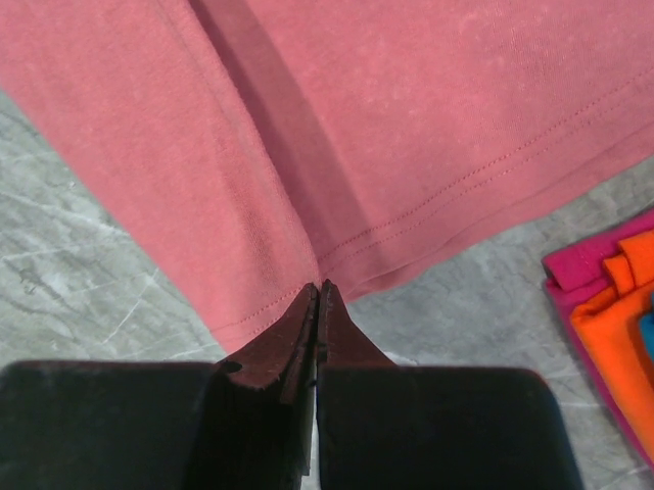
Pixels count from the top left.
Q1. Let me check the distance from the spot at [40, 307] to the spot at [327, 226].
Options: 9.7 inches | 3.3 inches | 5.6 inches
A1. 5.6 inches

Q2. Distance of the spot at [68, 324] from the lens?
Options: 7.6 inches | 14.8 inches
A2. 7.6 inches

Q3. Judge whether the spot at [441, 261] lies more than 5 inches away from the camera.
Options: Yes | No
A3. Yes

